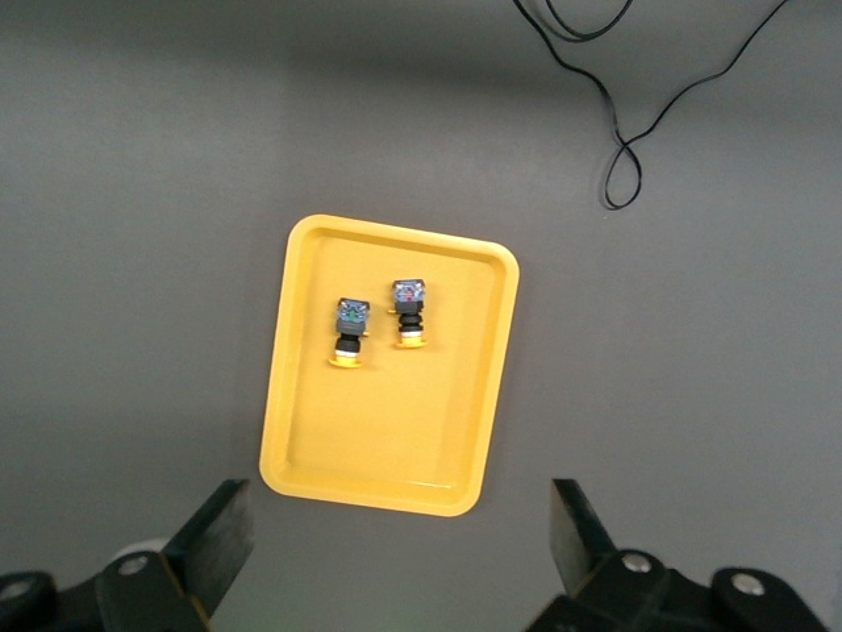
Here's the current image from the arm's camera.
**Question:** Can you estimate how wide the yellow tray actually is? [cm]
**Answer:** 26.7

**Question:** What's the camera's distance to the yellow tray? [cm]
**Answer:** 63.3

